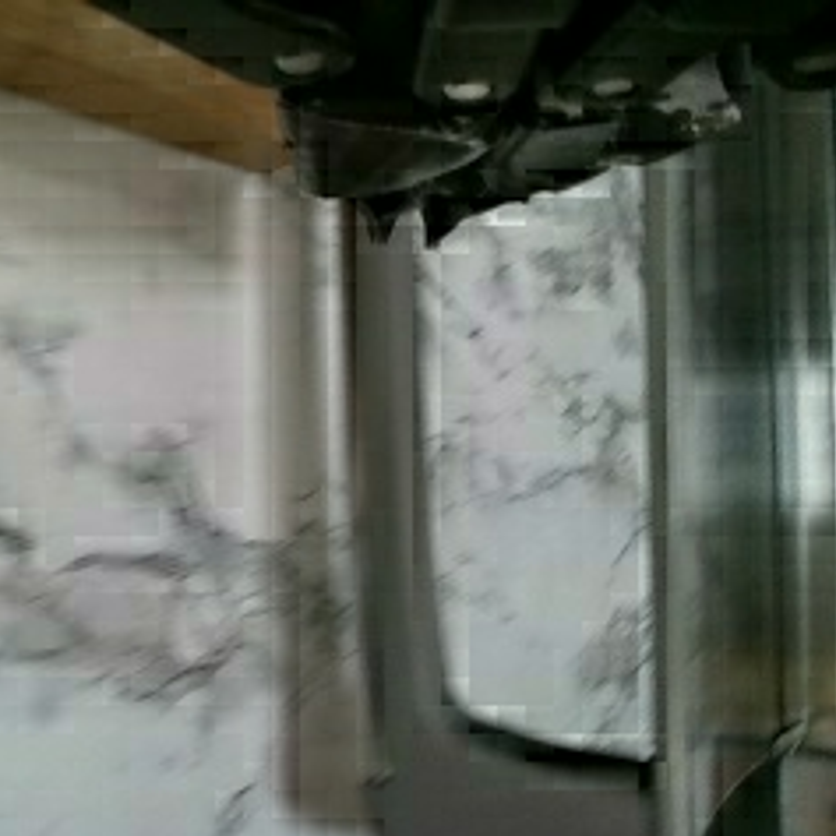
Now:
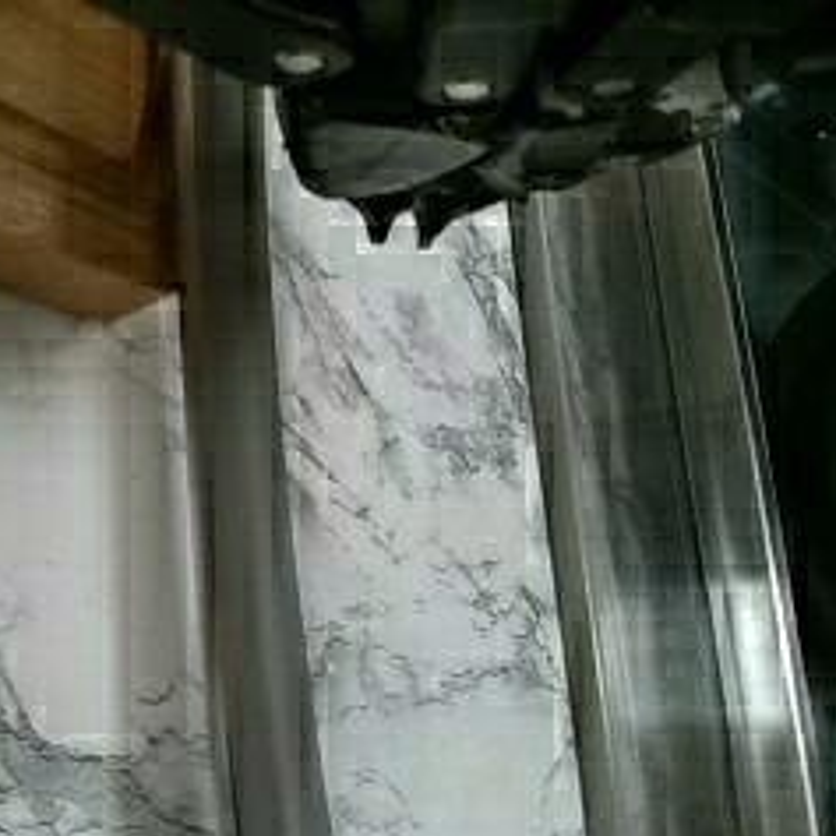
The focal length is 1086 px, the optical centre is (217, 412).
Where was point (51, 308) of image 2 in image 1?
[224, 161]
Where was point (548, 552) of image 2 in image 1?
[638, 363]
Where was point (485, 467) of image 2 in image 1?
[584, 287]
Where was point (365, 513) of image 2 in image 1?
[475, 335]
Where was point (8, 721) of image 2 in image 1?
[192, 514]
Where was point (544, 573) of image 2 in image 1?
[631, 382]
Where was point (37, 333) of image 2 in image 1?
[219, 189]
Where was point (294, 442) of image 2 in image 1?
[417, 275]
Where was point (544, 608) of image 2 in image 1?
[628, 413]
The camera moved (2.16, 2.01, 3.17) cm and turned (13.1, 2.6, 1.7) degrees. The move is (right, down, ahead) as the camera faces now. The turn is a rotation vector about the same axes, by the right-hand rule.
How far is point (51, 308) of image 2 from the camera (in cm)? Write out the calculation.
Match in image 1: (224, 161)
Lens distortion: small
With the camera's turn undone = (224, 161) rotated by (-13.1, -2.6, -1.7) degrees = (171, 414)
Disparity in x = 171 − 51 = 120 px
Pixels from centre = 171 − 217 = -46 px
Depth = (focal length × move right − pixels from centre × move ahead) ÷ disparity = (1086 × 2.16 − (-46) × 3.17) ÷ 120 = (2345.76 − (-145.82)) ÷ 120 = 2491.58 ÷ 120 = 20.8 cm
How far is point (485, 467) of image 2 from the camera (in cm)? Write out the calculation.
Match in image 1: (584, 287)
Lens distortion: small
With the camera's turn undone = (584, 287) rotated by (-13.1, -2.6, -1.7) degrees = (529, 526)
Disparity in y = 526 − 467 = 59 px
Pixels from centre = 526 − 412 = 114 px
Depth = (focal length × move down − pixels from centre × move ahead) ÷ disparity = (1086 × 2.01 − 114 × 3.17) ÷ 59 = (2182.86 − 361.38) ÷ 59 = 1821.48 ÷ 59 = 30.9 cm
